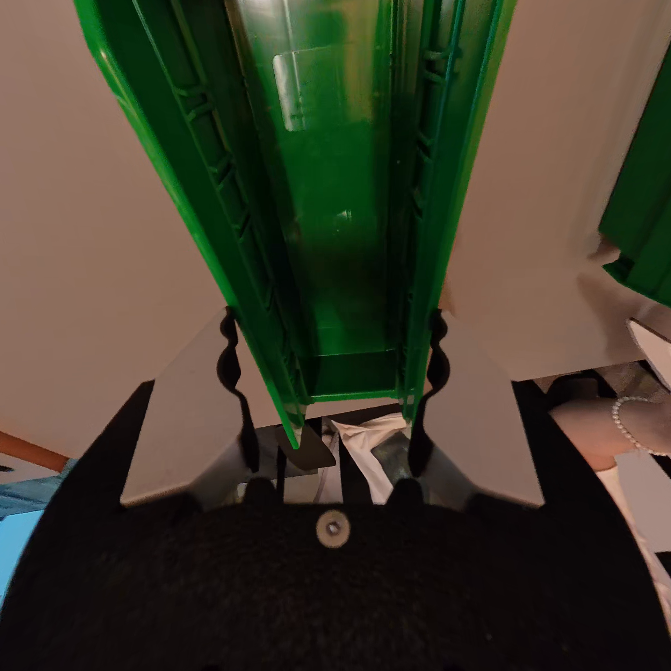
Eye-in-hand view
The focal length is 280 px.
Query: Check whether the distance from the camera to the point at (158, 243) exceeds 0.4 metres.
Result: No
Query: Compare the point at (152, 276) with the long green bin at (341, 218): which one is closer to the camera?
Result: long green bin at (341, 218)
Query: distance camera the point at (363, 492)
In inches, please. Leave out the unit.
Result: 28.4
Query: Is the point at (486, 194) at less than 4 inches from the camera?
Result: No
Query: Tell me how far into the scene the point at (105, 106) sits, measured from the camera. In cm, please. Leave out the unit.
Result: 17.7
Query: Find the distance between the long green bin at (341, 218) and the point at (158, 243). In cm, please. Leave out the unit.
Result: 16.9
